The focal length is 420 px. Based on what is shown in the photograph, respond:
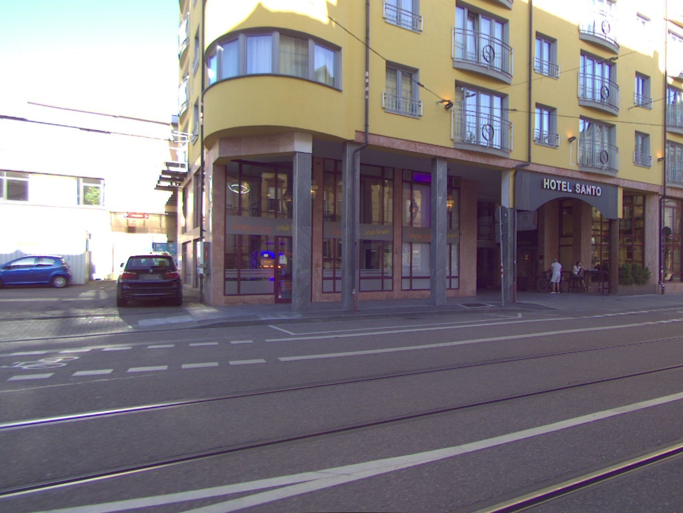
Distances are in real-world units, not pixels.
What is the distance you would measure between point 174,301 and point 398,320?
744 cm

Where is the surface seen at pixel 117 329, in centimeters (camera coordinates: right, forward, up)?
(-509, 977, -160)

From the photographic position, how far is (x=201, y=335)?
29.6 feet

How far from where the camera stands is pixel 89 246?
84.4ft

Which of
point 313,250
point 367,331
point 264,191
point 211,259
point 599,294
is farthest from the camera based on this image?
point 264,191

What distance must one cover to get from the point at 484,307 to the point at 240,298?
8.26 m

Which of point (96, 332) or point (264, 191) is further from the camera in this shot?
point (264, 191)

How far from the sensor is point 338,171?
15.8 metres

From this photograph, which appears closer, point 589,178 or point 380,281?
point 380,281

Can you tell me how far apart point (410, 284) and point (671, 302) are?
10430 mm

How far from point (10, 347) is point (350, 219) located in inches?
334

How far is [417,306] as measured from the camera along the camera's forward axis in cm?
1365

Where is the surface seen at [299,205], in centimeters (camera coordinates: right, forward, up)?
(-120, 1218, 140)

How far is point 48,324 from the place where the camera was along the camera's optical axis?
1036 cm

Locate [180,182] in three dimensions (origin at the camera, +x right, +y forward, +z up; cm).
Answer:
(-790, 2099, 349)

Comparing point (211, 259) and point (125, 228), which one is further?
point (125, 228)

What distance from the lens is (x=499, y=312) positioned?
13.1 meters

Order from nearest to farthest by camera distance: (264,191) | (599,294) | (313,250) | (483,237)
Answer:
(313,250) → (599,294) → (264,191) → (483,237)

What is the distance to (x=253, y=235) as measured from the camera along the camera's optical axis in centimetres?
1666

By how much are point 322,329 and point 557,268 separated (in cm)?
1585

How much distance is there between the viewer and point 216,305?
1358 centimetres

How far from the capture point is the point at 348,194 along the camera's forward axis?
12.9m

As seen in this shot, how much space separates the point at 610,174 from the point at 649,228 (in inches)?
171
